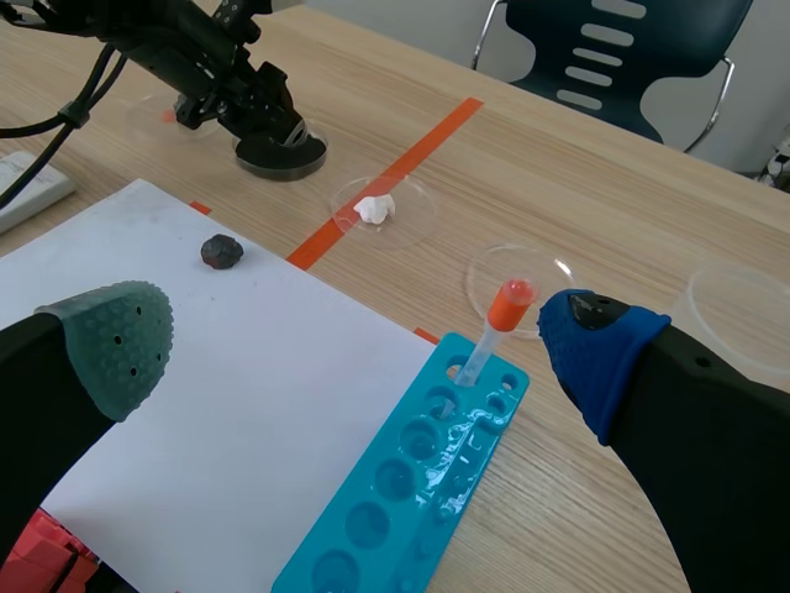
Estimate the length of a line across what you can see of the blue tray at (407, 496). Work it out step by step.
Physical size ≈ 5.1 cm
Edges: (361, 456), (457, 523)
Apparent size = √((457 − 361)² + (523 − 456)²) = 117 px
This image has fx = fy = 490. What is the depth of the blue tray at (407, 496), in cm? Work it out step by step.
Depth = focal length × physical size / apparent size = 490 × 5.1 / 117 = 21.4 cm
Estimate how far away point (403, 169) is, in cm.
46.1
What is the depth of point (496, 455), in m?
0.296
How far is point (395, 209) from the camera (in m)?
0.417
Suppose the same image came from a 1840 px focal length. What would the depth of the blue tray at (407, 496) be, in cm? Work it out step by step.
Depth = focal length × physical size / apparent size = 1840 × 5.1 / 117 = 80.2 cm
